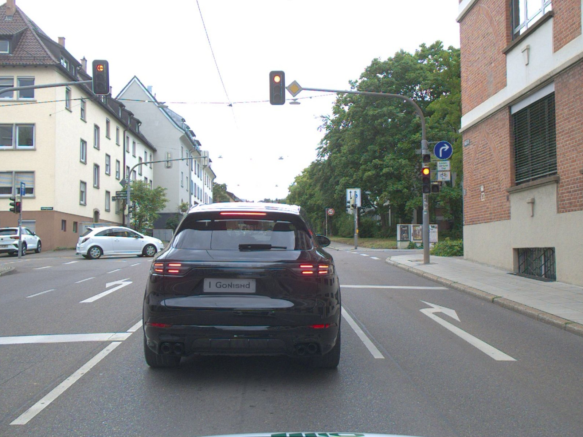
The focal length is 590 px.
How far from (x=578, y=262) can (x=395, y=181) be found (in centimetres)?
2888

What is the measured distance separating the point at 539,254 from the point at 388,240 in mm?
28599

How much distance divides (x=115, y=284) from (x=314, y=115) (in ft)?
142

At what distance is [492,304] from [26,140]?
37.1m

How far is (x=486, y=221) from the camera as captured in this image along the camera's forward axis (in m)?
18.1

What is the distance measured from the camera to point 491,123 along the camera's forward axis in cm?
1759

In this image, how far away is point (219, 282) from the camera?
5257 mm

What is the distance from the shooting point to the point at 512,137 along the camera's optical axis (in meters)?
16.2

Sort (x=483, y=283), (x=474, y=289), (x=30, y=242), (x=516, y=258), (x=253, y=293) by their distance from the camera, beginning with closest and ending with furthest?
(x=253, y=293) → (x=474, y=289) → (x=483, y=283) → (x=516, y=258) → (x=30, y=242)

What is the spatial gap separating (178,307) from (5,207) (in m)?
35.6

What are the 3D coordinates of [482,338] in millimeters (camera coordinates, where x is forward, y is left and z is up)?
(7821, -2538, -1510)

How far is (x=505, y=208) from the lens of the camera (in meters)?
16.6

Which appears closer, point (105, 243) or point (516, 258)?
point (516, 258)

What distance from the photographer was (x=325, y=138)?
5393 cm

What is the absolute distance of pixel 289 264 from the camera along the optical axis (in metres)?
5.33

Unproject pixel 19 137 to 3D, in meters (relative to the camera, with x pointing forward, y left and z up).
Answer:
(37.12, 17.21, 4.88)

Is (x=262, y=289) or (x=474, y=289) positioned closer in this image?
(x=262, y=289)

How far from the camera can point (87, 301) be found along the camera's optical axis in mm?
11177

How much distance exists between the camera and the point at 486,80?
18.0 metres

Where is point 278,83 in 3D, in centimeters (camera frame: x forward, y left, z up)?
(1916, 44, 419)

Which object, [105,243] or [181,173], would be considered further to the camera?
[181,173]

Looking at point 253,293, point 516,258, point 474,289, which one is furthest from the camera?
point 516,258

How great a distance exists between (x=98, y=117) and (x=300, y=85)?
1223 inches
